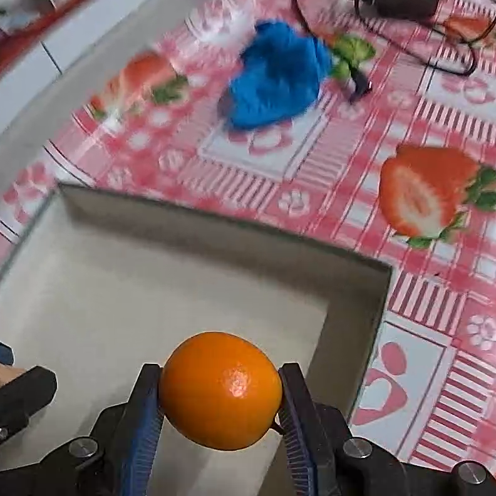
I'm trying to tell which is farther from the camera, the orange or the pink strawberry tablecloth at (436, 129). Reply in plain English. In terms of distance to the camera, between the orange and the pink strawberry tablecloth the larger belongs to the pink strawberry tablecloth.
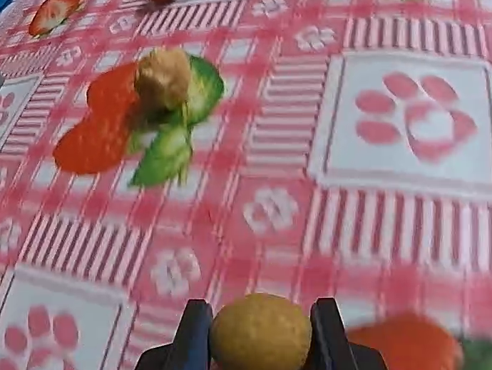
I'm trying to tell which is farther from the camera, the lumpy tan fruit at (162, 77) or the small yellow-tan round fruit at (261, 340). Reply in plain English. In terms of distance to the camera, between the lumpy tan fruit at (162, 77) and the small yellow-tan round fruit at (261, 340) the larger belongs to the lumpy tan fruit.
